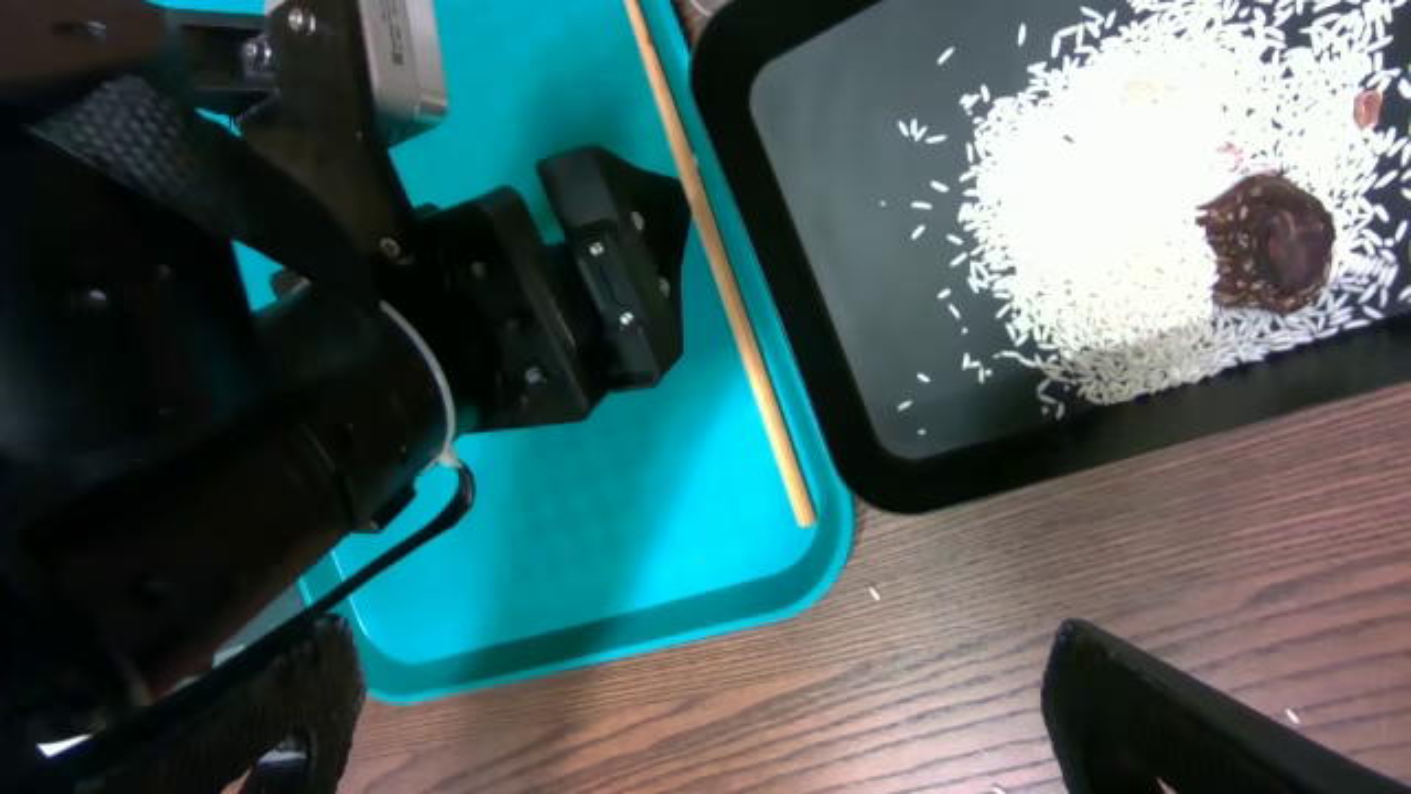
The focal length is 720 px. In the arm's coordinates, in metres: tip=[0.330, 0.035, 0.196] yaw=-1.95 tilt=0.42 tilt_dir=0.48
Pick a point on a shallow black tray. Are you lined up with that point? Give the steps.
Shallow black tray: at (885, 477)
Where the gripper would land: (864, 408)
Gap right in the image ≈ 0.009 m
Gap up in the image ≈ -0.026 m
Image right, in the arm's axes = (cos(yaw), sin(yaw)) = (cos(-1.95), sin(-1.95)) = (-0.370, -0.929)
Image up, in the arm's axes = (-sin(yaw), cos(yaw)) = (0.929, -0.370)
Move = gap right * image right + gap up * image up = 0.009 * (-0.370, -0.929) + (-0.026) * (0.929, -0.370) = (-0.027, 0.001) m
Goal = tip + move = (0.330, 0.035) + (-0.027, 0.001) = (0.303, 0.036) m
Length of the move = sqrt((-0.027)^2 + 0.001^2) = 0.027 m
Lined up (within 0.02 m)? 0.027 >= 0.02, so no
